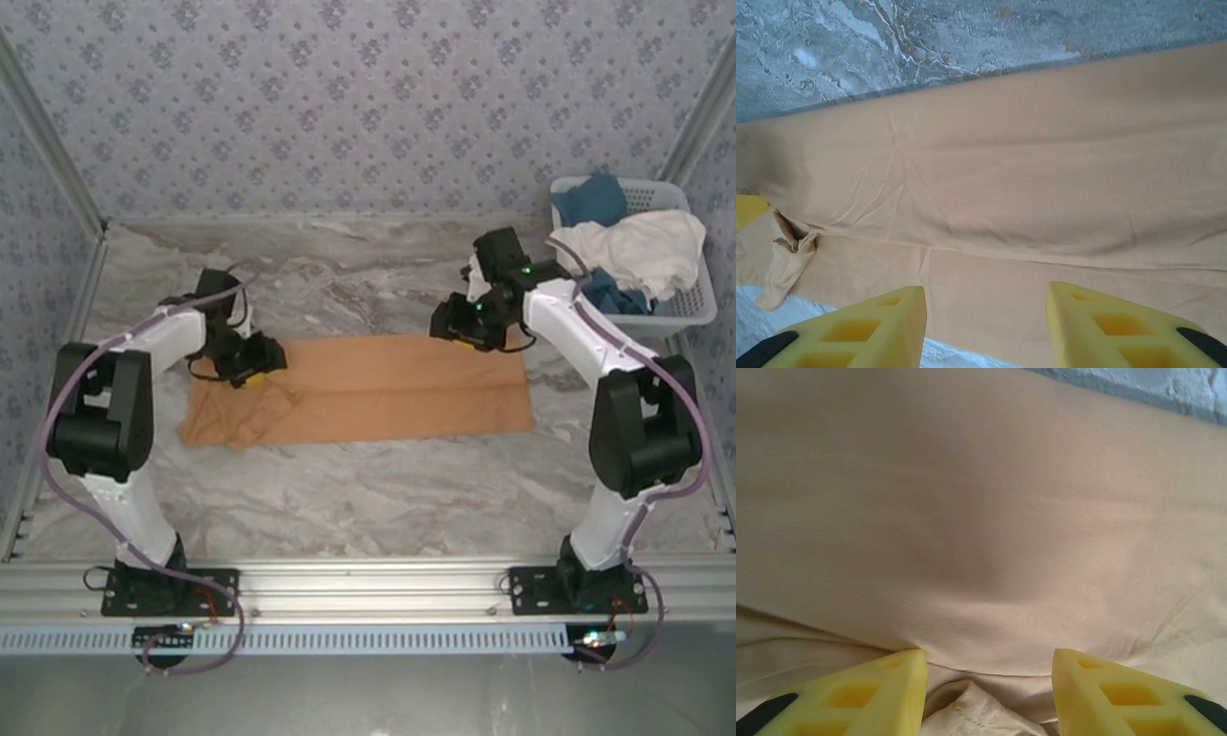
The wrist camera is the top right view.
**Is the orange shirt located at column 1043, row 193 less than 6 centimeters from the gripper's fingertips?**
nope

